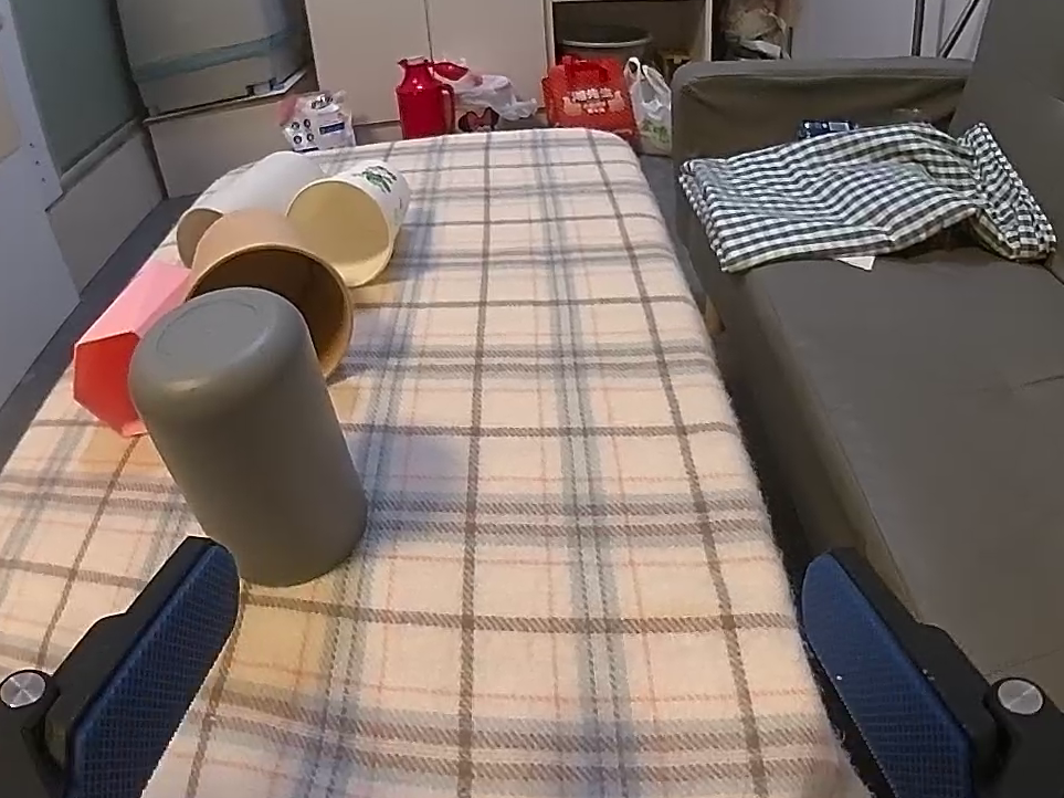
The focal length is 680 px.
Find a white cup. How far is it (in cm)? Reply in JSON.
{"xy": [348, 218], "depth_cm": 40.5}
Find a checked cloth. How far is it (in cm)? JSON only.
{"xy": [876, 188], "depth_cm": 83.7}
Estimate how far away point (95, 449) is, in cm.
31.7
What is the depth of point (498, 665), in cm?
22.0
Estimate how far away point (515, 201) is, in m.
0.51
